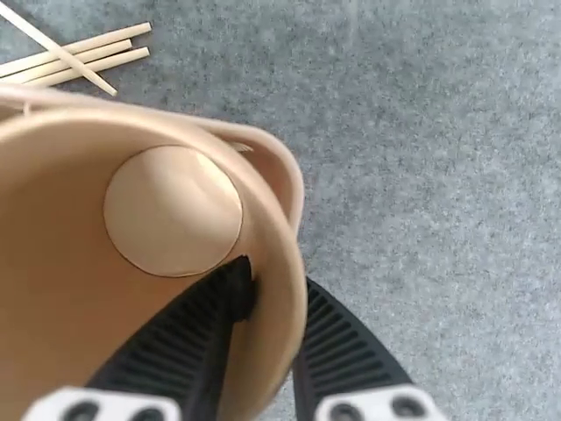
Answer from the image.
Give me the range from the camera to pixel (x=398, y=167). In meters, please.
approx. 0.276 m
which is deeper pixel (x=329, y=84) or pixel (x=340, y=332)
pixel (x=329, y=84)
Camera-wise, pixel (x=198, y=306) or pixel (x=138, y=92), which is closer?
pixel (x=198, y=306)
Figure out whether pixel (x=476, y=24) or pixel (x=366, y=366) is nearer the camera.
pixel (x=366, y=366)
